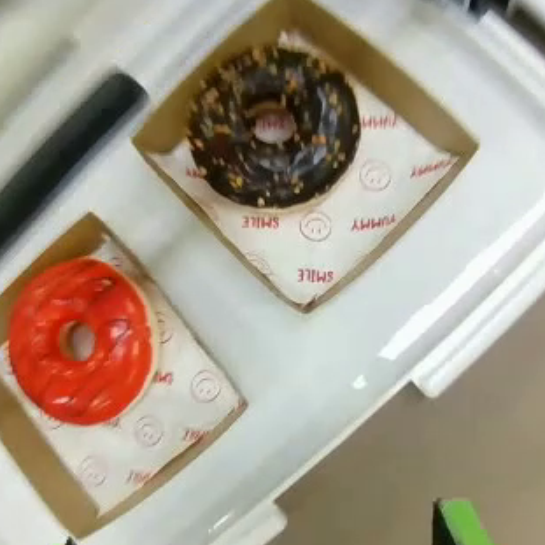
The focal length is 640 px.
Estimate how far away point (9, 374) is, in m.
0.385
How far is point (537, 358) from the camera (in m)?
0.318
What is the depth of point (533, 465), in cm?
31.8
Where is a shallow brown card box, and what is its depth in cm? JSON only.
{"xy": [291, 13], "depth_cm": 32.5}
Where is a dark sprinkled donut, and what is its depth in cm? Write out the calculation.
Pixel: (256, 174)
Endpoints: (188, 127), (358, 127)
Apparent span = 358 - 188 = 170 px
Physical span ~ 9.1 cm
Depth = focal length * physical span / apparent span = 640 * 9.1 / 170 = 34.3 cm
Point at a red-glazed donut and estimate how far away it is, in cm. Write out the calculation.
Pixel: (84, 393)
Endpoints: (82, 258), (82, 424)
Apparent span = 424 - 258 = 166 px
Physical span ~ 9.2 cm
Depth = focal length * physical span / apparent span = 640 * 9.2 / 166 = 35.5 cm
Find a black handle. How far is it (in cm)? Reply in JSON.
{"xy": [120, 95], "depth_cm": 16.4}
